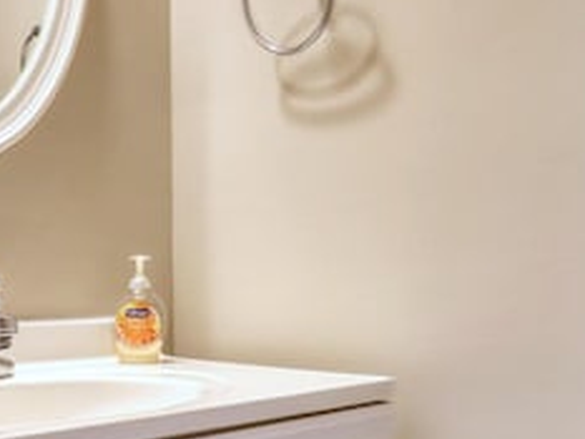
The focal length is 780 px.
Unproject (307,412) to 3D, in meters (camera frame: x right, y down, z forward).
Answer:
(0.02, 0.22, 0.88)

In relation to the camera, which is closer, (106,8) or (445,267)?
(445,267)

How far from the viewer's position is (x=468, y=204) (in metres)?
1.02

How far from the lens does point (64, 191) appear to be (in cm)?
122

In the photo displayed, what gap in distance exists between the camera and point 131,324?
1155 mm

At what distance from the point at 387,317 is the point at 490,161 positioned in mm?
251

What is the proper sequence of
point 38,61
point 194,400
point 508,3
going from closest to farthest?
point 194,400
point 508,3
point 38,61

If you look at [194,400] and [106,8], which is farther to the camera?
[106,8]

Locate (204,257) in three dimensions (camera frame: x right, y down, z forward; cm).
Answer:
(-15, 7, 132)

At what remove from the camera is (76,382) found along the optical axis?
101 centimetres

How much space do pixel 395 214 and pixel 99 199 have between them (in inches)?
19.3

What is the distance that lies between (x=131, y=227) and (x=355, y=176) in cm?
41

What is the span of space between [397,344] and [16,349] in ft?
1.80

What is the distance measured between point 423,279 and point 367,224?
0.12 m

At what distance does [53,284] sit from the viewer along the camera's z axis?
3.90ft

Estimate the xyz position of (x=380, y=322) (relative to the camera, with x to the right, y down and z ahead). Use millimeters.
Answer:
(122, 147, 1094)

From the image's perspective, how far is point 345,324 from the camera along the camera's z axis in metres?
1.13

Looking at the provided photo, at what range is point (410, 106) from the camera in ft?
3.56

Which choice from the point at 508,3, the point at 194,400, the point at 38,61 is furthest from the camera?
the point at 38,61

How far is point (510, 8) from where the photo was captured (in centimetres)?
100

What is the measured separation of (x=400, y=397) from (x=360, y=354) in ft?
0.28

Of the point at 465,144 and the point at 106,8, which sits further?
the point at 106,8

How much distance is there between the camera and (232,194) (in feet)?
4.22
